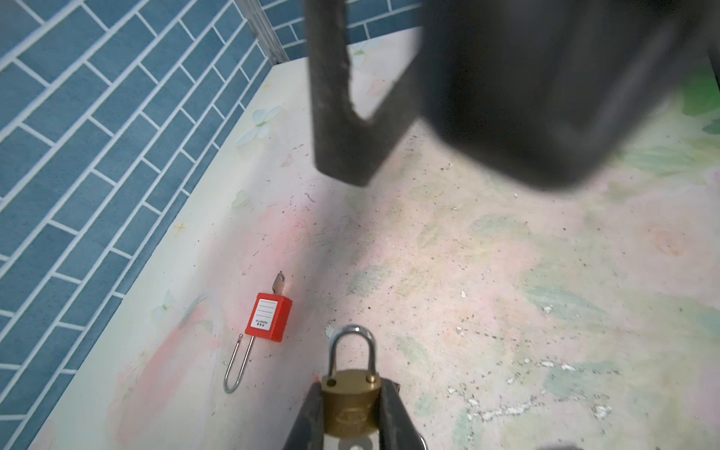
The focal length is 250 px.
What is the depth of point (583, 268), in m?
0.209
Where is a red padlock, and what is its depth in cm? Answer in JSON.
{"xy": [271, 311], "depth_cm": 28.1}
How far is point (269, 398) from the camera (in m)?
0.259
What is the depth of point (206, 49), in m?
0.537
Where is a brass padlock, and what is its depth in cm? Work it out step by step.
Pixel: (351, 388)
Edge pixels: (321, 381), (381, 381)
Span in the image = 381 − 321 = 60 px
True span ≈ 2.1 cm
Depth = focal length × true span ÷ span in the image = 250 × 2.1 ÷ 60 = 8.8 cm
